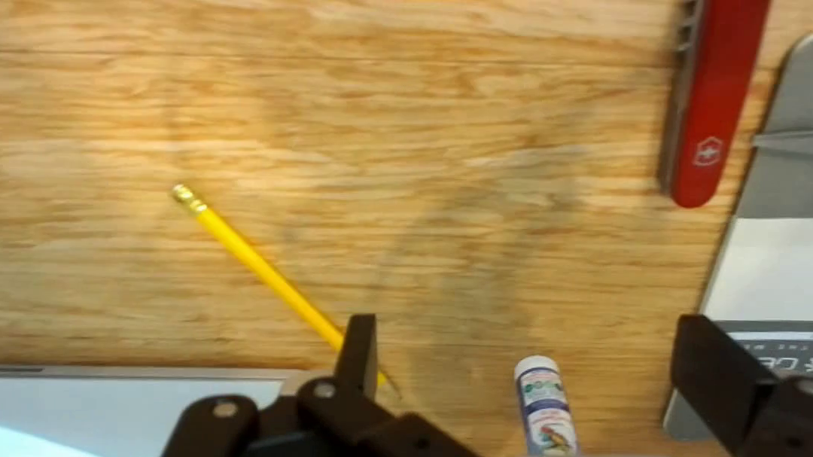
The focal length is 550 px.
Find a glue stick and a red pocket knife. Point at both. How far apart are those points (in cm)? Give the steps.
Glue stick: pixel (547, 410), depth ≈ 25.6 cm
Red pocket knife: pixel (720, 105), depth ≈ 19.3 cm
Gap in the image plane ≈ 13.1 cm
Depth gap = 25.6 - 19.3 = 6.3 cm
Total distance = sqrt(gap in the image plane^2 + depth gap^2) = sqrt(13.1^2 + 6.3^2) = 14.5 cm
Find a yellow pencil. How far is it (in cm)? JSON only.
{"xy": [256, 263], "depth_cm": 24.5}
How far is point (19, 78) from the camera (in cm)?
20.2
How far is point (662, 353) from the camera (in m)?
0.283
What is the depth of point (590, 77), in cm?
20.0
